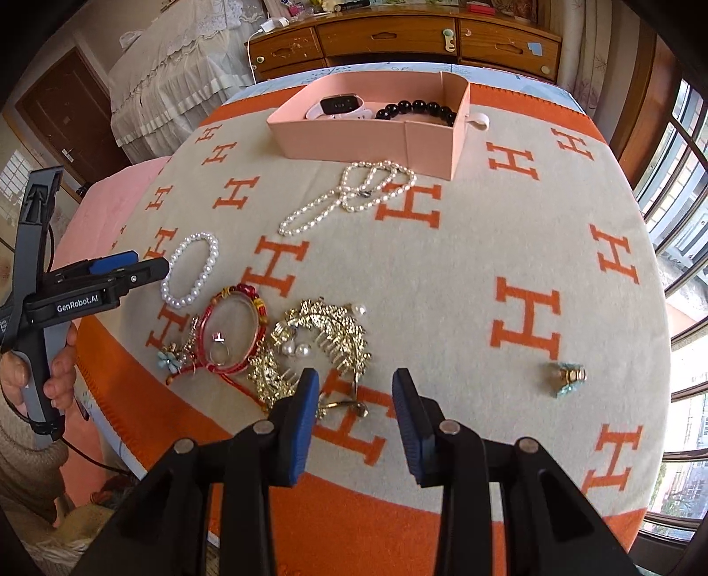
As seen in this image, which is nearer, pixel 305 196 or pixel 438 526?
pixel 438 526

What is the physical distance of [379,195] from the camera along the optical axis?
7.63 inches

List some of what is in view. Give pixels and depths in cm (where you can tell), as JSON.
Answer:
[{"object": "long pearl necklace", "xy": [350, 194]}, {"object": "pink box", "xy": [367, 137], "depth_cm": 18.1}, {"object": "small ring", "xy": [569, 377]}, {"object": "gold hair comb", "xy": [325, 337], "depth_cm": 15.8}, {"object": "watch", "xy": [339, 106], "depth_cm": 24.6}]

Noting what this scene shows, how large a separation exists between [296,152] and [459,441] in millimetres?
261

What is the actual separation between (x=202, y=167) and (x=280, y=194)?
17.7 cm

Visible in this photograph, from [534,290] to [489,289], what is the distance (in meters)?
0.031

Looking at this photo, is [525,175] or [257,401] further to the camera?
[525,175]

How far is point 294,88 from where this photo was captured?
0.336 metres

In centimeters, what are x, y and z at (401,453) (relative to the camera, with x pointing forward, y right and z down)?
(12.4, 2.4, 7.7)

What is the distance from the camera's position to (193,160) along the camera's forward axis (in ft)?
1.004

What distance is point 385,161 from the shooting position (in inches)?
7.72

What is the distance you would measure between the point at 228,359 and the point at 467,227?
18.4 cm

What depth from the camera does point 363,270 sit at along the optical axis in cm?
17.0

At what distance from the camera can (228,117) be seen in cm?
34.8

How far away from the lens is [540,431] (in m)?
0.110

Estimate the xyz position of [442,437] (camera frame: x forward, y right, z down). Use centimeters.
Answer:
(7.4, 2.7, 4.1)

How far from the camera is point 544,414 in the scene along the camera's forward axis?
0.372 ft

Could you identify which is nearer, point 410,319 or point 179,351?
point 410,319
